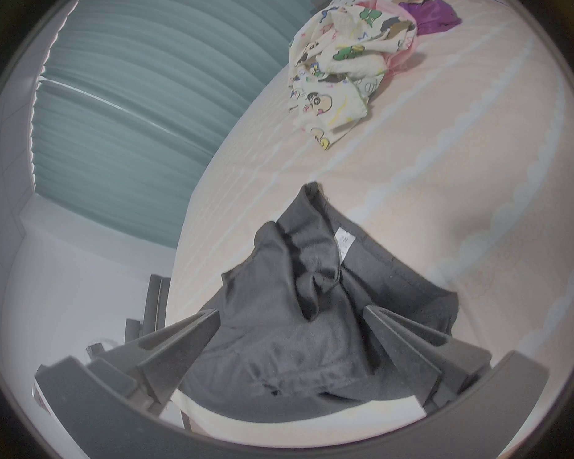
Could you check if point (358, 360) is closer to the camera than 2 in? no
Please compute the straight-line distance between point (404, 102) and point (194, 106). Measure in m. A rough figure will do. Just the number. 1.57
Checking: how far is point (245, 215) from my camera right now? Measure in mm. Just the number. 292
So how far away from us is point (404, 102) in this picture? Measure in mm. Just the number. 123
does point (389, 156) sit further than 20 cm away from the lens no
